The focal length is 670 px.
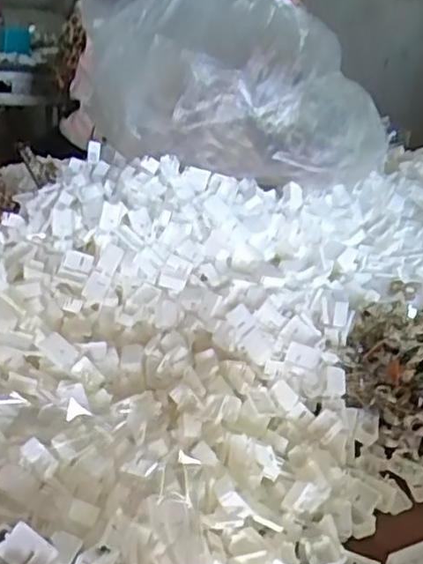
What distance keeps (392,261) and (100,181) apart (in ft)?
1.089

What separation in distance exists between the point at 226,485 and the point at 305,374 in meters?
0.190

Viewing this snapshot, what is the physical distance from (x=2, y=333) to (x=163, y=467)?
17.9 centimetres

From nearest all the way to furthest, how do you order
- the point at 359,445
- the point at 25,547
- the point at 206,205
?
the point at 25,547 < the point at 359,445 < the point at 206,205

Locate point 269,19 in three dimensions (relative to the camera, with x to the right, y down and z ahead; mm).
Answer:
(61, -277, 722)

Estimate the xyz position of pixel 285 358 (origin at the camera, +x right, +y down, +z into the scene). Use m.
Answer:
(0.061, 0.063, 0.548)

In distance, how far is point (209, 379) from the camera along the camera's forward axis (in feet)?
1.746

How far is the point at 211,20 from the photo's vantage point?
2.364 feet

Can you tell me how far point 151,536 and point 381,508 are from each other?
0.630ft

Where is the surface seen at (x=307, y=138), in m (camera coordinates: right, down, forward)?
(0.099, -0.147, 0.693)

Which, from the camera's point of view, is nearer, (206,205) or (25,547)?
(25,547)

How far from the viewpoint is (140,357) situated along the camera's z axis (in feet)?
1.778

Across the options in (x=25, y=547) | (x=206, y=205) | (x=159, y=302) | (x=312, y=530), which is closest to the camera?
(x=25, y=547)

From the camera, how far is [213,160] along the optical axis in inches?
27.86

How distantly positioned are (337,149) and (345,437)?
1.032 feet

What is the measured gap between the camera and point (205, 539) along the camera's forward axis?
388 millimetres

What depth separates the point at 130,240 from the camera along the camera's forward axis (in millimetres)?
626

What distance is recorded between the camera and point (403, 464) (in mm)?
516

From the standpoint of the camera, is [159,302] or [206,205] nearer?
[159,302]

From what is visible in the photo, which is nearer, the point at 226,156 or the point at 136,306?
the point at 136,306

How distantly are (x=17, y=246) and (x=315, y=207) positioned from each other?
307 mm

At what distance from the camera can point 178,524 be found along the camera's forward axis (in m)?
0.390

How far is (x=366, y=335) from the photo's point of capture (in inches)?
24.67
